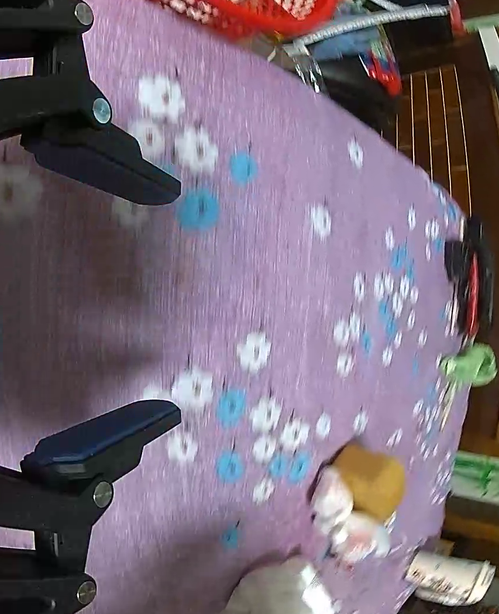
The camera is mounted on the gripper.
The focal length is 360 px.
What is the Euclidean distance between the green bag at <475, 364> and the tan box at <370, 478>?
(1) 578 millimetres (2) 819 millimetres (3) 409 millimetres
3
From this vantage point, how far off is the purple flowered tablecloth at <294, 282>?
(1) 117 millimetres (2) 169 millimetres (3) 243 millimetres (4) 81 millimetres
3
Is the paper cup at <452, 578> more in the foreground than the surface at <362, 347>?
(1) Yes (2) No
2
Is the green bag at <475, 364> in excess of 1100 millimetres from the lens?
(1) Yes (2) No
2
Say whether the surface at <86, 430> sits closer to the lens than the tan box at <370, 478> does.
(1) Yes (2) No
1
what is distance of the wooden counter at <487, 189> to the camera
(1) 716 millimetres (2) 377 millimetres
1
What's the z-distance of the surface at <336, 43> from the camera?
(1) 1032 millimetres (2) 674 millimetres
2
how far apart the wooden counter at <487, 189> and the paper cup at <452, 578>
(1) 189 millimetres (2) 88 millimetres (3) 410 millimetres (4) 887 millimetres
4
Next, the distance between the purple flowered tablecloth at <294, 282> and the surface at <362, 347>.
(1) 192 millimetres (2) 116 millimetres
2
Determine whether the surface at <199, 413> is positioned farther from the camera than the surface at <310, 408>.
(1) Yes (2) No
2
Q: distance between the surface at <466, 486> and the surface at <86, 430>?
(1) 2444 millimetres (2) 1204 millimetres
2
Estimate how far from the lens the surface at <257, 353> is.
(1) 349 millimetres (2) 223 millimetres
2
